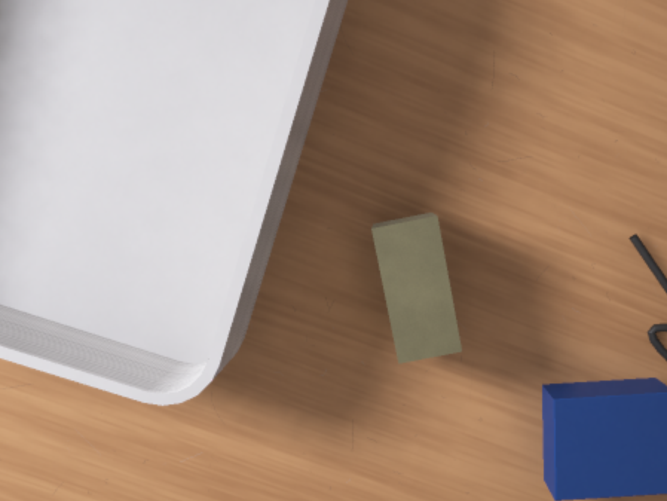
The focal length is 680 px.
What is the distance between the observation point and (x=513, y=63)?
0.433m

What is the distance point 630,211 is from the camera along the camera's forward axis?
43.6 centimetres

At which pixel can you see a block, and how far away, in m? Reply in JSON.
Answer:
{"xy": [416, 287], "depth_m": 0.401}

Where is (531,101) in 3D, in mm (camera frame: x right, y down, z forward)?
(127, -95, 434)

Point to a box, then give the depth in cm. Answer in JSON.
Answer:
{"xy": [608, 439], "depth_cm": 41.6}

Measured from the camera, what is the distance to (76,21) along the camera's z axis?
1.475 ft

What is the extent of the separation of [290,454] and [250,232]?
0.572 ft

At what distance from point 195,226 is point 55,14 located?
5.97 inches

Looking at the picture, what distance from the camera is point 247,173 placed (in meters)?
0.450

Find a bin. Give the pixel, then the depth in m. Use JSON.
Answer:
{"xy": [91, 128], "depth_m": 0.455}

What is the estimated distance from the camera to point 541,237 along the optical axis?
1.449 ft

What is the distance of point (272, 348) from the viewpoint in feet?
1.519

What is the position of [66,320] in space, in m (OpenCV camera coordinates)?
(-0.177, 0.048, 0.469)

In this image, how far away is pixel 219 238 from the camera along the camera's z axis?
1.495 feet

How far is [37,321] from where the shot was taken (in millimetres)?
459
